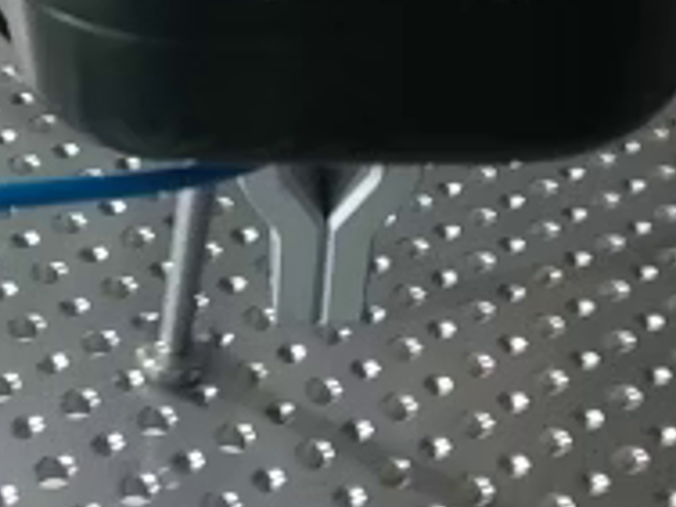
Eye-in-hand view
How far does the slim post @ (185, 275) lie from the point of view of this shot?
25.7 cm
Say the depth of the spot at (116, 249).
30.6 cm
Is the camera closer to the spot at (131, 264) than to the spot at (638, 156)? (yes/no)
yes
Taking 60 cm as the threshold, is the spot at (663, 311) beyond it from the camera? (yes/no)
no
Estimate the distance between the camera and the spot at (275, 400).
28.2 cm
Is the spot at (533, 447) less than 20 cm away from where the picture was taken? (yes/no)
no
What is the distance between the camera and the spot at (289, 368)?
29.0 cm
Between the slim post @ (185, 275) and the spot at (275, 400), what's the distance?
4.6 cm
